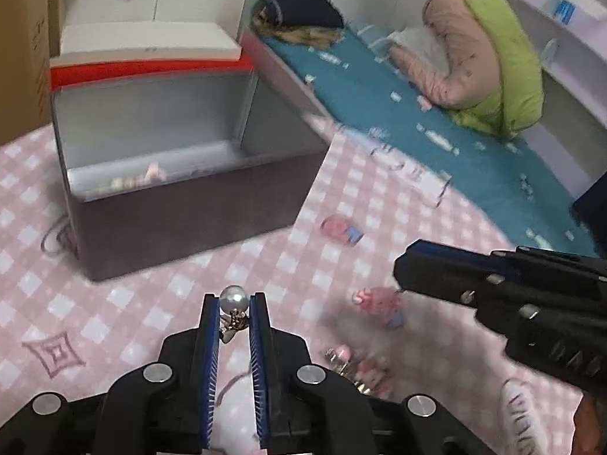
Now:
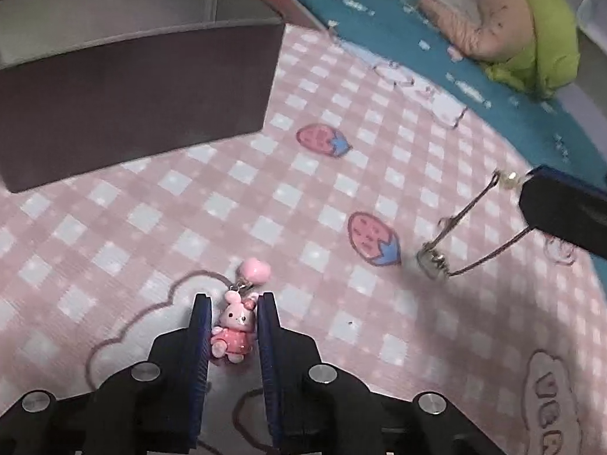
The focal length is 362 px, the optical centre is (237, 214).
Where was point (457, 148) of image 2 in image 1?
[441, 224]
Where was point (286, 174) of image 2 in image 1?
[319, 263]
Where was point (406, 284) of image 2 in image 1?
[410, 341]
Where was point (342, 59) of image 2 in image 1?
[346, 147]
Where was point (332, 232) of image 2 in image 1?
[356, 308]
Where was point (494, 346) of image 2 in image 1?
[475, 380]
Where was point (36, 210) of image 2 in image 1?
[122, 300]
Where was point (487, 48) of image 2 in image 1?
[455, 97]
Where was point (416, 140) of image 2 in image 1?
[410, 221]
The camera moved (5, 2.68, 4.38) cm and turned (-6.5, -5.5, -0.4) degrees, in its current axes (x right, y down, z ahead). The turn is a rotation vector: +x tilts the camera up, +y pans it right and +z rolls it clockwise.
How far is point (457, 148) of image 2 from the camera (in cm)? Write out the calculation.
Match in image 1: (441, 224)
Lens distortion: too large to triangulate
Depth ≈ 22.3 cm
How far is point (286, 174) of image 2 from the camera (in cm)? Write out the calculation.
Match in image 1: (319, 263)
Lens distortion: small
With the camera's turn undone = (319, 263) rotated by (6.5, 5.5, 0.4) degrees = (355, 223)
Disparity in x = 355 − 286 = 69 px
Pixels from centre = 355 − 237 = 118 px
Depth = (focal length × move right − pixels from centre × move ahead) / disparity = (362 × 5 − 118 × 4.38) / 69 = (1810 − 516.84) / 69 = 1293.16 / 69 = 18.7 cm
